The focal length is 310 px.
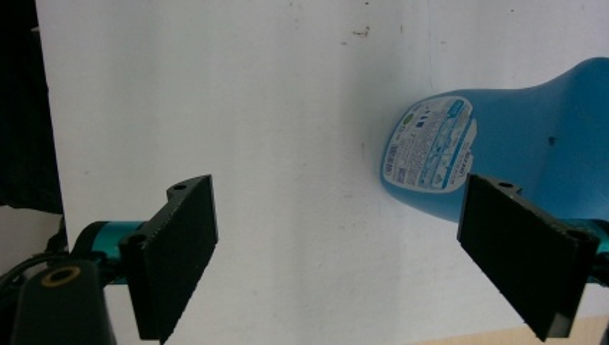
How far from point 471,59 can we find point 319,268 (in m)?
0.226

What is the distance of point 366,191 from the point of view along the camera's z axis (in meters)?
0.270

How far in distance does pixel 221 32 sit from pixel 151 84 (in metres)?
0.068

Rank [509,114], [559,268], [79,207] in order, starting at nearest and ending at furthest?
[559,268]
[509,114]
[79,207]

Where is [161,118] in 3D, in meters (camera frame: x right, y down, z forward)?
(-0.111, -0.042, 0.242)

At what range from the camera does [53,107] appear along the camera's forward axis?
0.761 ft

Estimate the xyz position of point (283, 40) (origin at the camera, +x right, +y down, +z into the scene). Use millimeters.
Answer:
(-16, -105, 250)

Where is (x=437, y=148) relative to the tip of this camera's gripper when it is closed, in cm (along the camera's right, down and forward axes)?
(7.6, -2.1, 8.6)

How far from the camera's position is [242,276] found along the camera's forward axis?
261mm

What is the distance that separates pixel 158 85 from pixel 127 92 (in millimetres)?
24

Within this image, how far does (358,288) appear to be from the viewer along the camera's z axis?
27.6cm

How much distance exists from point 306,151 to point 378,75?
8.8 cm

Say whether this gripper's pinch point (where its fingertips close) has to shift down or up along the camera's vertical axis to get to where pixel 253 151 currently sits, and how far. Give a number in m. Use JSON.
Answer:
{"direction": "up", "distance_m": 0.023}

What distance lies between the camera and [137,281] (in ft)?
0.213

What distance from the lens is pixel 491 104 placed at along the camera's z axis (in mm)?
173

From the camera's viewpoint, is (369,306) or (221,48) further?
(369,306)

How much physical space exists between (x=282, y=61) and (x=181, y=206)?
0.647 feet

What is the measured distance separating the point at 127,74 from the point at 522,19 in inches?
13.28

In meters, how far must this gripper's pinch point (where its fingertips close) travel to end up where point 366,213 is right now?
0.168

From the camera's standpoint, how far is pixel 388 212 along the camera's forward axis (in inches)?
10.79

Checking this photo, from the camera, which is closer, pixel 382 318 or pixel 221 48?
pixel 221 48

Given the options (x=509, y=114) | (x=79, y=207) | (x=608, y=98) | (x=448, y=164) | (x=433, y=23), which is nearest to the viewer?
(x=608, y=98)

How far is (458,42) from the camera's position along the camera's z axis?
27.0 centimetres

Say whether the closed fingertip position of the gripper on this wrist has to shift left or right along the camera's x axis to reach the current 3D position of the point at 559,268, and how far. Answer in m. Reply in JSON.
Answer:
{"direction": "right", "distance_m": 0.045}

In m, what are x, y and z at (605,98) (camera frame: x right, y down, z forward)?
(0.119, -0.029, 0.123)

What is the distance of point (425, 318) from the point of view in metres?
0.288

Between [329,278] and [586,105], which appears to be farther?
[329,278]
